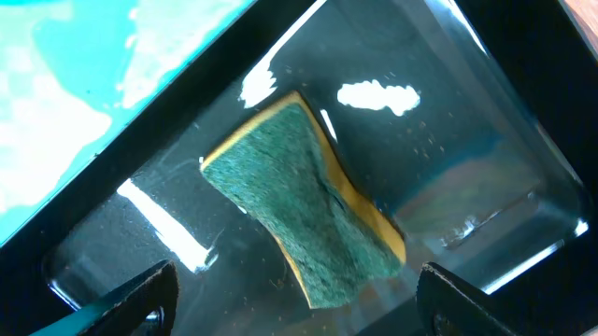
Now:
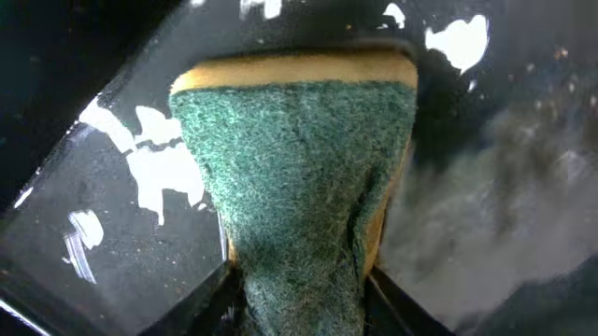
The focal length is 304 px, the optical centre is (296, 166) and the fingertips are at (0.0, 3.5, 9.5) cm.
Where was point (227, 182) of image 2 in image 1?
[249, 196]
